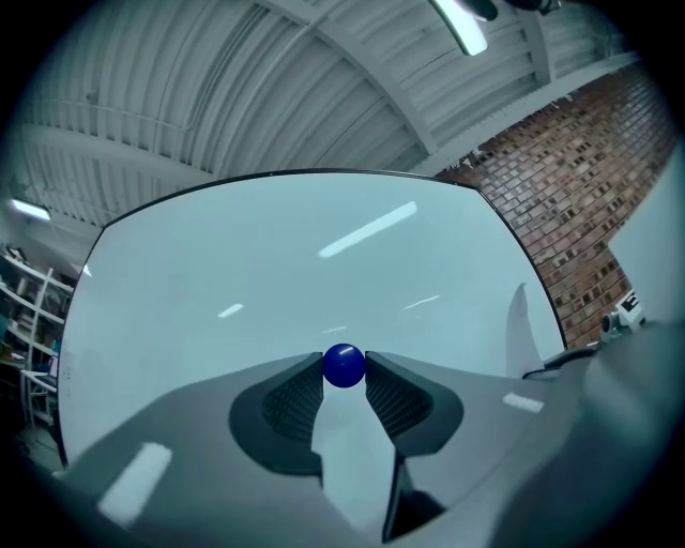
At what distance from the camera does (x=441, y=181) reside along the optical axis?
34.7 centimetres

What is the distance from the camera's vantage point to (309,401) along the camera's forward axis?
0.077 meters

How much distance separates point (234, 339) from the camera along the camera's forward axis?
158 millimetres

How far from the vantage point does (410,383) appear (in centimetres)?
5.4

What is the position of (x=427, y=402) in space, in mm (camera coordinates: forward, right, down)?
(43, 29, 45)

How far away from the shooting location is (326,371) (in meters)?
0.094

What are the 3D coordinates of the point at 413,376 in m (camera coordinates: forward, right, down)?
(0.058, 0.029, 0.043)

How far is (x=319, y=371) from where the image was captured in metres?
0.090

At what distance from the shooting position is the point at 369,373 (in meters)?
0.093

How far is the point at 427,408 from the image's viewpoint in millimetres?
42

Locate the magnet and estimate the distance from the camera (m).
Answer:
(343,365), 0.092 m
